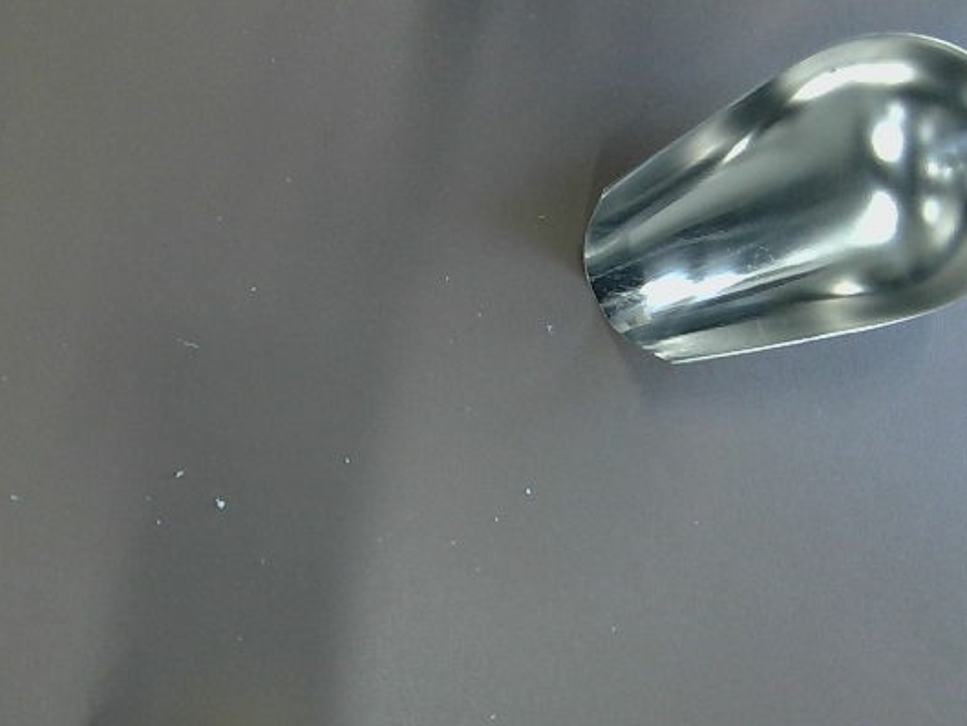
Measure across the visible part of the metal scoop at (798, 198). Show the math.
Actual size ≈ 9.5 cm
Endpoints: (774, 80), (828, 338)
Size in the image = √((828 - 774)² + (338 - 80)²) = 264 px
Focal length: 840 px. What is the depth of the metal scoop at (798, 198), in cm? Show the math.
Depth = focal length · actual size / size in the image = 840 · 9.5 / 264 = 30.2 cm
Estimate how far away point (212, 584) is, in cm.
32.5
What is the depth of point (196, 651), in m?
0.324
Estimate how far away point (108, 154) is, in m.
0.327
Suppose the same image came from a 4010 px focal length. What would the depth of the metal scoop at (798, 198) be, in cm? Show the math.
Depth = focal length · actual size / size in the image = 4010 · 9.5 / 264 = 144.3 cm
